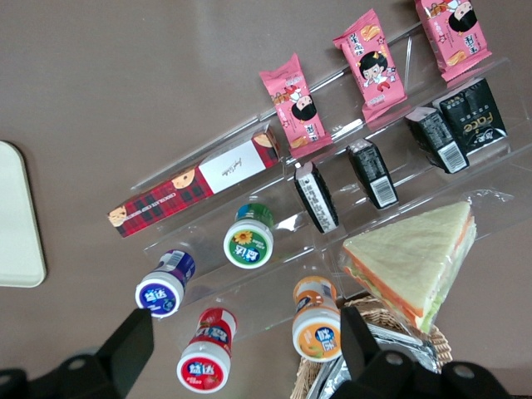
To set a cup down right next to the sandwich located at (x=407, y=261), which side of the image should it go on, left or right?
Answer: right
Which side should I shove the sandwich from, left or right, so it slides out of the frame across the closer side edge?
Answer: left
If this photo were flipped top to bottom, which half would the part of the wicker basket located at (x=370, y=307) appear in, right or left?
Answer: right
